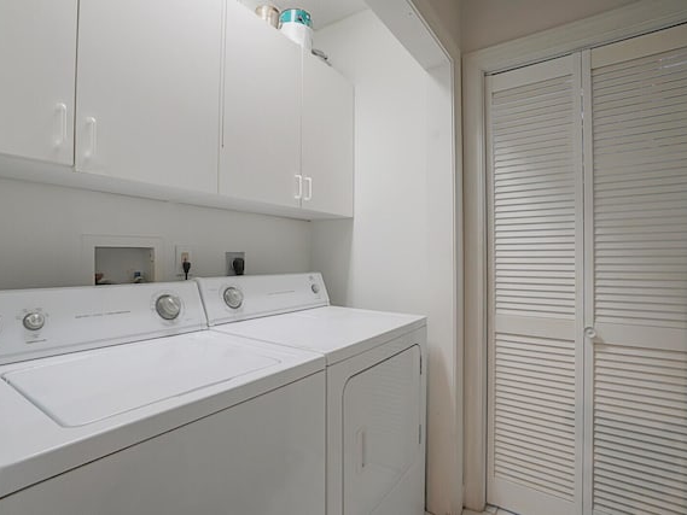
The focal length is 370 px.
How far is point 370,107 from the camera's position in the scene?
213cm

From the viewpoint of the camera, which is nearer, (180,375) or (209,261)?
(180,375)

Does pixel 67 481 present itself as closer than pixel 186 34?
Yes

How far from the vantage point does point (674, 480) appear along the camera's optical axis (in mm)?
1504

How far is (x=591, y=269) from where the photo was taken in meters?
1.64

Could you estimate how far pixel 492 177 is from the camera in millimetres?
1859

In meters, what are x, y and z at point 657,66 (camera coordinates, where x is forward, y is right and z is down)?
(1.53, 1.28, -0.78)

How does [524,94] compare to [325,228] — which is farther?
[325,228]

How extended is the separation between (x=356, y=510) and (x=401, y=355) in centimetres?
55

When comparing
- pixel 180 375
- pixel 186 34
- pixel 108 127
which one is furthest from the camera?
pixel 186 34

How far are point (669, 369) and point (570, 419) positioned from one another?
439 mm

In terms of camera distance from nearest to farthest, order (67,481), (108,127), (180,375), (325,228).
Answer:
(67,481), (180,375), (108,127), (325,228)

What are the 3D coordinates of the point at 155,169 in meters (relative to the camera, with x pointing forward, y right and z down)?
(1.21, -0.63, -0.30)

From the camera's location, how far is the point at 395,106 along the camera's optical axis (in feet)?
6.68

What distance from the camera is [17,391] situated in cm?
74

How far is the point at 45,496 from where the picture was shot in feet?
1.68

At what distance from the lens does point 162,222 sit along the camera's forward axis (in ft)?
5.22

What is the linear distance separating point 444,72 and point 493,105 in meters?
0.30

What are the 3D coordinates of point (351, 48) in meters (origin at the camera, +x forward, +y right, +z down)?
(2.19, 0.05, -1.24)

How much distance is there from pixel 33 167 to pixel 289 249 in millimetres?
1349

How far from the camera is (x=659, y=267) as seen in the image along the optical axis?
1530 mm

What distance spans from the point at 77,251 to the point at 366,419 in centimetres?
120

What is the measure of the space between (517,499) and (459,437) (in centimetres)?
41
